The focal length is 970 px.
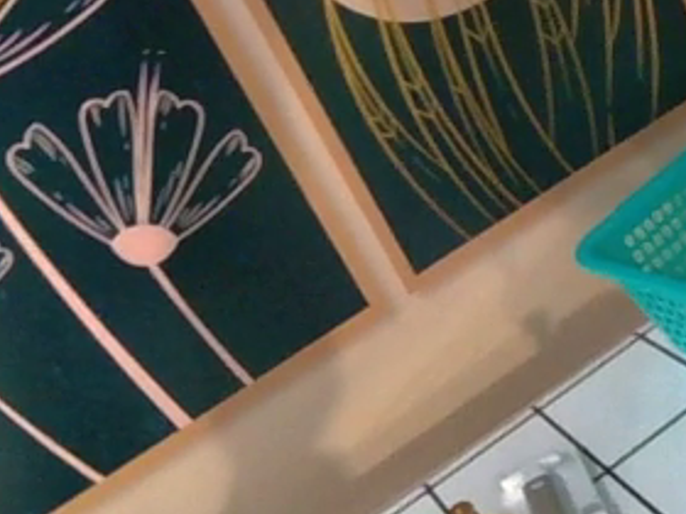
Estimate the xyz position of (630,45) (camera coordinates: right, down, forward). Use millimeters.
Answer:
(235, -173, 763)

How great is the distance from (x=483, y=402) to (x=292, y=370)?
0.162m

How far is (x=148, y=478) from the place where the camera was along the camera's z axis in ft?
2.441

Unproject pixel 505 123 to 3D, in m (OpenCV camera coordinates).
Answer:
(0.129, -0.105, 0.751)

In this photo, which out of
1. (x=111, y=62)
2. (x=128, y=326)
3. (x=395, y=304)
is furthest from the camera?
(x=395, y=304)

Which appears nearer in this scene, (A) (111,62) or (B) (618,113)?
(A) (111,62)

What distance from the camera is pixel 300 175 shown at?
0.716 meters

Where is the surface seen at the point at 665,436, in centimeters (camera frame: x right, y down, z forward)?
(21.5, 12.0, 63.0)

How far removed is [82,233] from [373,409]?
10.40 inches

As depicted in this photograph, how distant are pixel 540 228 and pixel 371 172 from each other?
0.155 meters

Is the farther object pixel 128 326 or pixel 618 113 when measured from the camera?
pixel 618 113

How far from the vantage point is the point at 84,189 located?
67.7 centimetres

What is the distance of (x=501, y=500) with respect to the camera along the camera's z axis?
0.658 metres

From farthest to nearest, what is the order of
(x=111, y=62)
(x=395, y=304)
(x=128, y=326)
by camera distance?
(x=395, y=304) > (x=128, y=326) > (x=111, y=62)

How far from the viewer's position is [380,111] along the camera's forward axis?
2.364 feet

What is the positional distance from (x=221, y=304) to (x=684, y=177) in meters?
0.357

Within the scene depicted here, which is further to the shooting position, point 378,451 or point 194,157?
point 378,451

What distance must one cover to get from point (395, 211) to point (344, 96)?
0.321 ft

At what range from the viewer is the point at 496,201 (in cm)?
76.7

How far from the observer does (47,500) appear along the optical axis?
0.727m

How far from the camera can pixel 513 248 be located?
2.563ft

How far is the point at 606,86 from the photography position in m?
0.767

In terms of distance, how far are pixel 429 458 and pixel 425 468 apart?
0.010 metres
